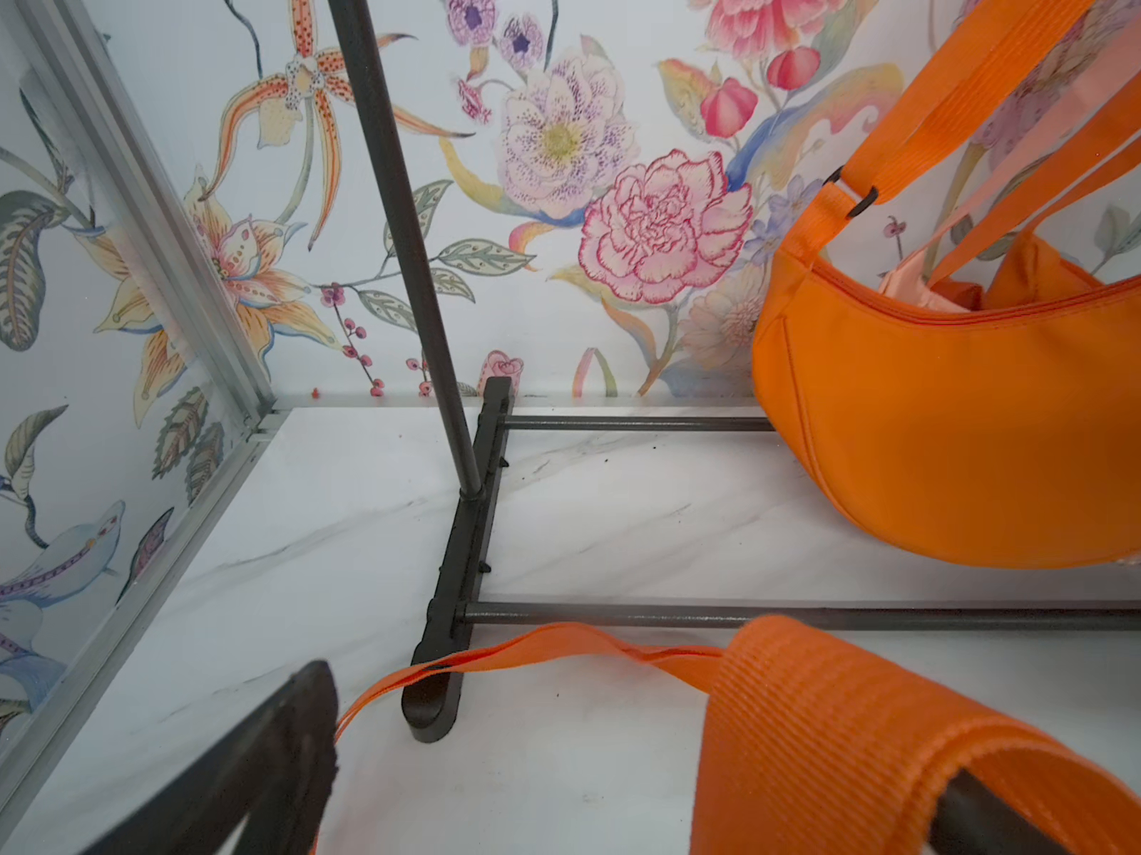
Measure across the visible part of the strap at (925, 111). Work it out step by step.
True size ≈ 4.0 cm
Edge pixels: (905, 92), (960, 143)
Size in the image = sqrt((960 - 905)^2 + (143 - 92)^2) = 75 px
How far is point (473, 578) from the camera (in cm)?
33.8
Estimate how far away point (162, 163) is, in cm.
39.9
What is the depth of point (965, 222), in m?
0.434
